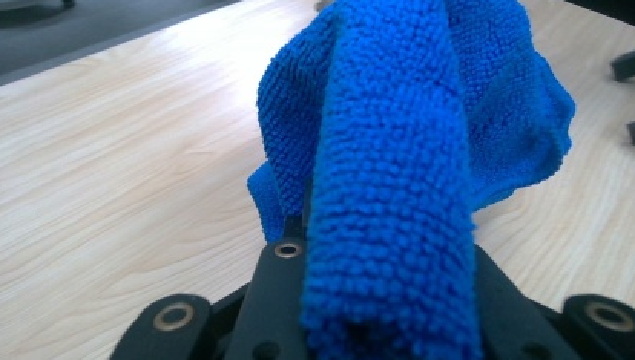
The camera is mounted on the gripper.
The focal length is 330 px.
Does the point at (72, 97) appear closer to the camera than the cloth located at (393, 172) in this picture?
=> No.
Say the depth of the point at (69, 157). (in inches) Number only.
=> 9.8
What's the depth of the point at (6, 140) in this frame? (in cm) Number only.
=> 25.5
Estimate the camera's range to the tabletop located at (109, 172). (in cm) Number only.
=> 24.1
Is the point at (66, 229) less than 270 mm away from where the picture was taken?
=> Yes.
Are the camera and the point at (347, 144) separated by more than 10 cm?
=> No.
